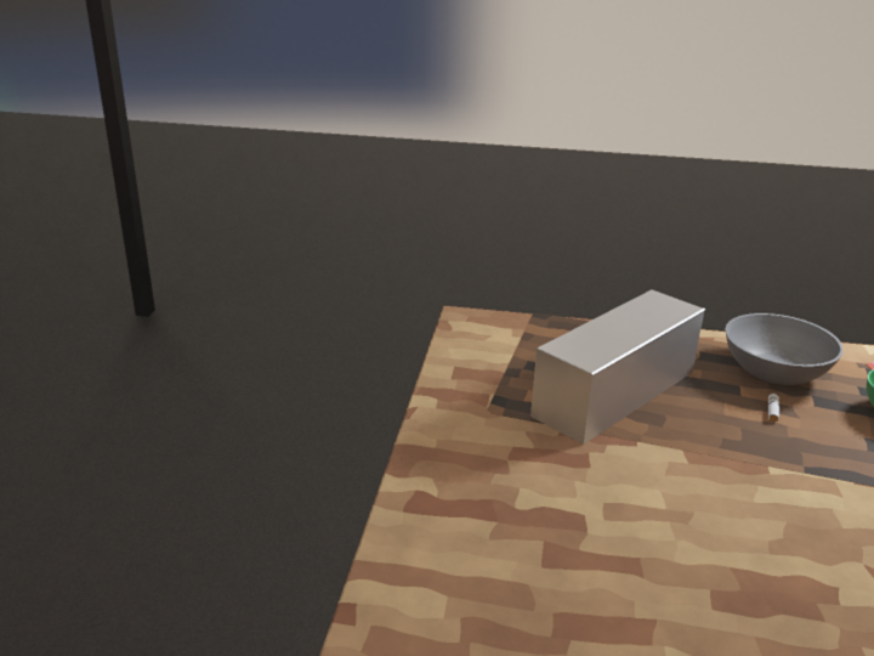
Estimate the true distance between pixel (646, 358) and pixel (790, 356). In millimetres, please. 242
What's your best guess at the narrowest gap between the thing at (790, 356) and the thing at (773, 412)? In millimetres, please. 20
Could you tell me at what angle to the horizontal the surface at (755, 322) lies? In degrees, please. 71
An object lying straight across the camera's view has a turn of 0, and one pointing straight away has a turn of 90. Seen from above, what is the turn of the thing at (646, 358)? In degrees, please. 45
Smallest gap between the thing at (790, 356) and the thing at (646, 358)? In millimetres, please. 36
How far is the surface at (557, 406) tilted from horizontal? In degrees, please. 90
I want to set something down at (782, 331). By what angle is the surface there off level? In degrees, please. 63
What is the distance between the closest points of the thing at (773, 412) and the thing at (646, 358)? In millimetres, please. 89
